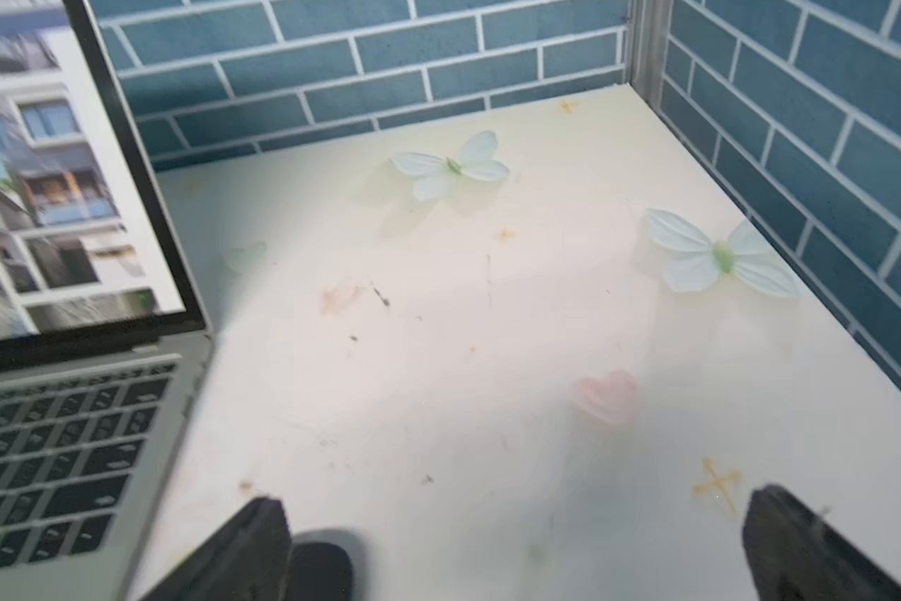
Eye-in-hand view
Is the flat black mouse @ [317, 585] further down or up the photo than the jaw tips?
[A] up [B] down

B

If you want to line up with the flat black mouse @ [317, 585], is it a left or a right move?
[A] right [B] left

B

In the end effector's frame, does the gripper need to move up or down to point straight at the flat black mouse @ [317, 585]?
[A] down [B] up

A

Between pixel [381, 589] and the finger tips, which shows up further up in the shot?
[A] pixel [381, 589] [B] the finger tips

B

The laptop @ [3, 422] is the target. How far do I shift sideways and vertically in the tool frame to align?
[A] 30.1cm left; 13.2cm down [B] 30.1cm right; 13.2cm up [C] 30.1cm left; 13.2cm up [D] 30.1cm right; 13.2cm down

A

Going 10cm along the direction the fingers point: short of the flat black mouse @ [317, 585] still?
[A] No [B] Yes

A

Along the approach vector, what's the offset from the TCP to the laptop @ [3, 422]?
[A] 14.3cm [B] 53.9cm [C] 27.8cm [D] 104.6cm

A

